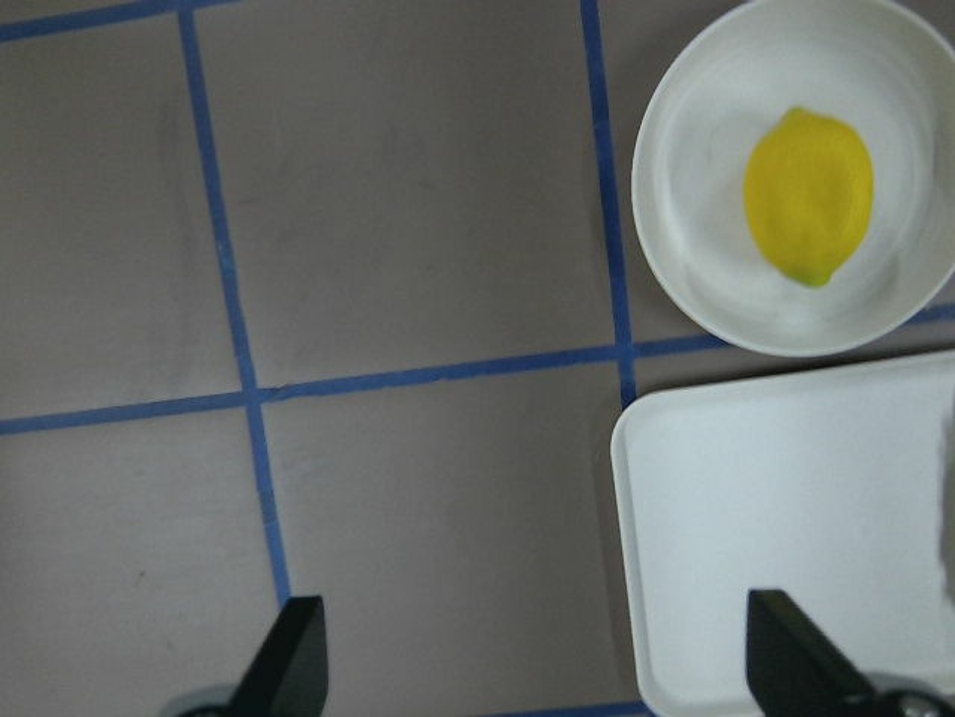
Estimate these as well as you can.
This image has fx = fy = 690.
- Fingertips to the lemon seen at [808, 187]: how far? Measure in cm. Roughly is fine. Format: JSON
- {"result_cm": 29}
